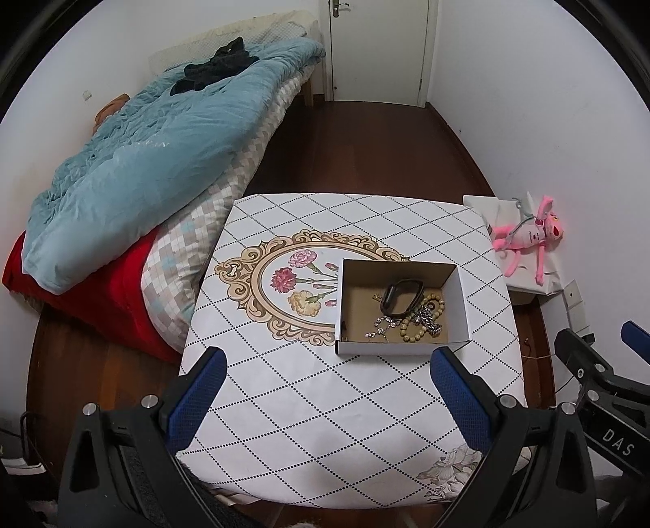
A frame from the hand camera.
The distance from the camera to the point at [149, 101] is 102.1 cm.
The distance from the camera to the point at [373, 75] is 161.5 cm.
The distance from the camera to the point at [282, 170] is 128.5 cm.
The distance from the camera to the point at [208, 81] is 94.5 cm.
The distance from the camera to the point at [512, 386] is 29.5 cm.
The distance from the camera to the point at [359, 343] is 29.0 cm.
